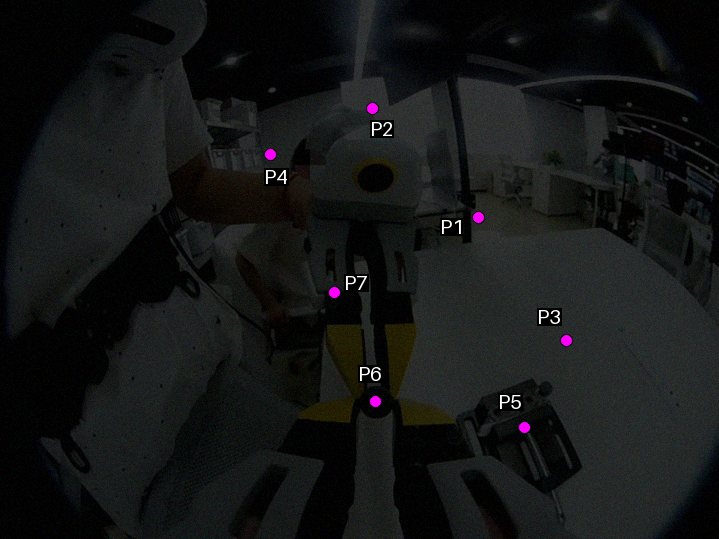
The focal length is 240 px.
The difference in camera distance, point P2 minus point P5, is 3.201 m.
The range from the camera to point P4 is 3.662 m.
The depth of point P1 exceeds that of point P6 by 3.054 m.
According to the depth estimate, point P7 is 0.148 m from the camera.
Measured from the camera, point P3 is 0.311 m away.
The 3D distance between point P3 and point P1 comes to 3.304 m.
